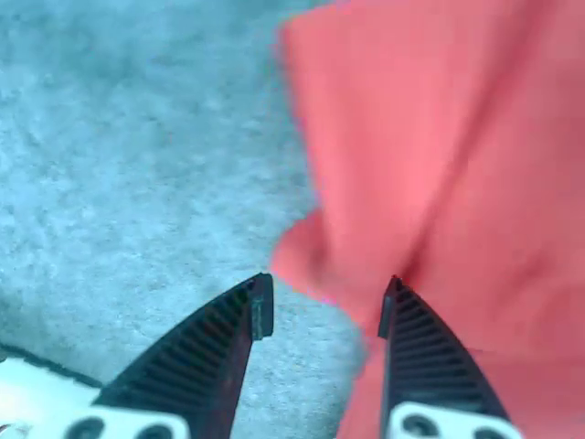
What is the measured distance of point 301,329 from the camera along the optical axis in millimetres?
194

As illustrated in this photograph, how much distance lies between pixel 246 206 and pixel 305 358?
0.090 m

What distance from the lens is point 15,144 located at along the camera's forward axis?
0.516ft

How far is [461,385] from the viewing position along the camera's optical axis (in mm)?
86

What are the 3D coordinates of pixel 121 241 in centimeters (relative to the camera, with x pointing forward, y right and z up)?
(17.8, -7.8, -0.9)

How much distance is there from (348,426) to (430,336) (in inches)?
6.11

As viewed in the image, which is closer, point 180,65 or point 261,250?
point 180,65

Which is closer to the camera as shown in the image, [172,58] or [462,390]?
[462,390]

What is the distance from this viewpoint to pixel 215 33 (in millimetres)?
129

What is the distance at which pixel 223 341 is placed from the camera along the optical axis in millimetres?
100

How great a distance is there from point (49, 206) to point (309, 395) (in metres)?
0.155

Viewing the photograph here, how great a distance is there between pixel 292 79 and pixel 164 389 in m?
0.096

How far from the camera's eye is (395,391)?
0.084 m

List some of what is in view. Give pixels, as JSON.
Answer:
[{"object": "red shirt", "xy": [439, 164]}]

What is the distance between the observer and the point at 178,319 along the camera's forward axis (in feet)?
0.660

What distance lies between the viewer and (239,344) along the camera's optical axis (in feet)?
0.341

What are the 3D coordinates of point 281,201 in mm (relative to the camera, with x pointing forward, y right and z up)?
(158, -8, 7)

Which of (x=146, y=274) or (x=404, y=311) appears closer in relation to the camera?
(x=404, y=311)
